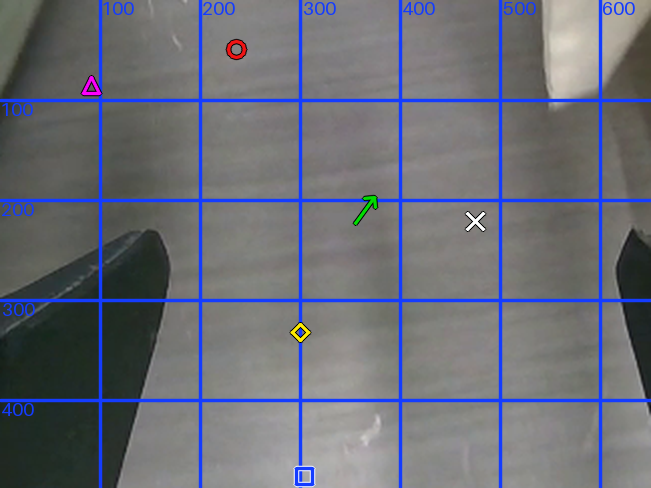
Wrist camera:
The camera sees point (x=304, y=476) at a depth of 33.4 centimetres.
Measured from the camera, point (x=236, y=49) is 35.2 centimetres away.
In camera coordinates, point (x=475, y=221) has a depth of 33.4 centimetres.
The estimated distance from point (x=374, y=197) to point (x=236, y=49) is 9.2 centimetres.
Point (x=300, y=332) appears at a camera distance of 33.9 centimetres.
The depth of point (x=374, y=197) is 34.0 centimetres.
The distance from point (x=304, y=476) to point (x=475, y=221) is 12.6 centimetres.
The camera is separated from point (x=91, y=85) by 35.7 centimetres.
